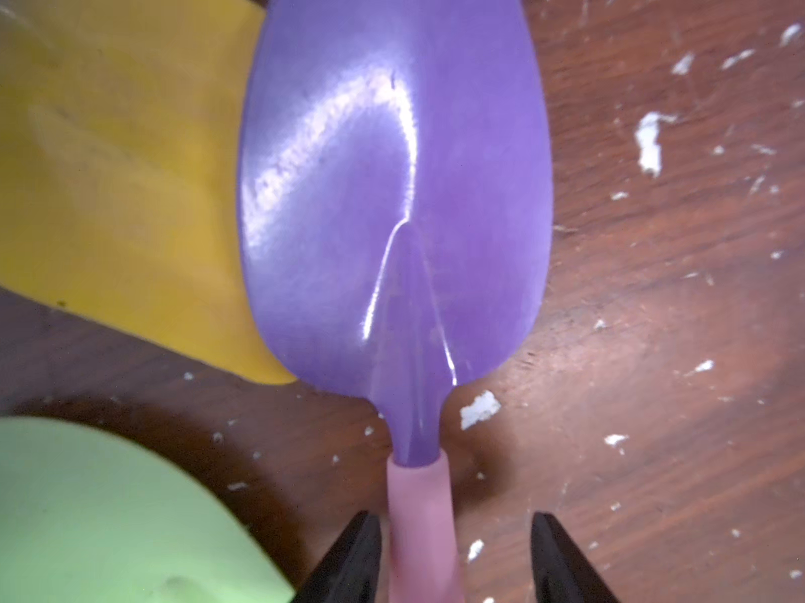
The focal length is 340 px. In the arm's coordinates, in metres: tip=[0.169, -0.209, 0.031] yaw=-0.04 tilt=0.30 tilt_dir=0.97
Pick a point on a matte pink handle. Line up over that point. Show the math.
Matte pink handle: at (419, 521)
Spot straight below the gripper: (451, 517)
Offset right in the picture ~ -0.009 m
Offset up in the picture ~ 0.004 m
Picture right, in the arm's axes = (cos(yaw), sin(yaw)) = (cos(-0.04), sin(-0.04)) = (0.999, -0.040)
Picture up, in the arm's axes = (-sin(yaw), cos(yaw)) = (0.040, 0.999)
Move = offset right * picture right + offset up * picture up = -0.009 * (0.999, -0.040) + 0.004 * (0.040, 0.999) = (-0.009, 0.004) m
New position = tip + move = (0.169, -0.209) + (-0.009, 0.004) = (0.160, -0.205) m
Distance to move = sqrt((-0.009)**2 + 0.004**2) = 0.010 m
Lined up already (within 0.02 m)? 0.010 < 0.02, so yes
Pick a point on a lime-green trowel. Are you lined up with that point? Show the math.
Lime-green trowel: at (72, 511)
Spot straight below the gripper: (451, 517)
Offset right in the picture ~ -0.100 m
Offset up in the picture ~ 0.005 m
Picture right, in the arm's axes = (cos(yaw), sin(yaw)) = (cos(-0.04), sin(-0.04)) = (0.999, -0.040)
Picture up, in the arm's axes = (-sin(yaw), cos(yaw)) = (0.040, 0.999)
Move = offset right * picture right + offset up * picture up = -0.100 * (0.999, -0.040) + 0.005 * (0.040, 0.999) = (-0.100, 0.009) m
New position = tip + move = (0.169, -0.209) + (-0.100, 0.009) = (0.069, -0.200) m
Distance to move = sqrt((-0.100)**2 + 0.009**2) = 0.100 m
Lined up (within 0.02 m)? 0.100 >= 0.02, so no
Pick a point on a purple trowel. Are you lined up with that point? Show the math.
Purple trowel: at (396, 209)
Spot straight below the gripper: (451, 517)
Offset right in the picture ~ -0.012 m
Offset up in the picture ~ 0.077 m
Picture right, in the arm's axes = (cos(yaw), sin(yaw)) = (cos(-0.04), sin(-0.04)) = (0.999, -0.040)
Picture up, in the arm's axes = (-sin(yaw), cos(yaw)) = (0.040, 0.999)
Move = offset right * picture right + offset up * picture up = -0.012 * (0.999, -0.040) + 0.077 * (0.040, 0.999) = (-0.009, 0.077) m
New position = tip + move = (0.169, -0.209) + (-0.009, 0.077) = (0.160, -0.132) m
Distance to move = sqrt((-0.009)**2 + 0.077**2) = 0.078 m
Lined up (within 0.02 m)? 0.078 >= 0.02, so no
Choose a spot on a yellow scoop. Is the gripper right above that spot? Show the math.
Yellow scoop: at (109, 182)
Spot straight below the gripper: (451, 517)
Offset right in the picture ~ -0.072 m
Offset up in the picture ~ 0.082 m
Picture right, in the arm's axes = (cos(yaw), sin(yaw)) = (cos(-0.04), sin(-0.04)) = (0.999, -0.040)
Picture up, in the arm's axes = (-sin(yaw), cos(yaw)) = (0.040, 0.999)
Move = offset right * picture right + offset up * picture up = -0.072 * (0.999, -0.040) + 0.082 * (0.040, 0.999) = (-0.069, 0.085) m
New position = tip + move = (0.169, -0.209) + (-0.069, 0.085) = (0.100, -0.124) m
Distance to move = sqrt((-0.069)**2 + 0.085**2) = 0.109 m
Lined up (within 0.02 m)? 0.109 >= 0.02, so no
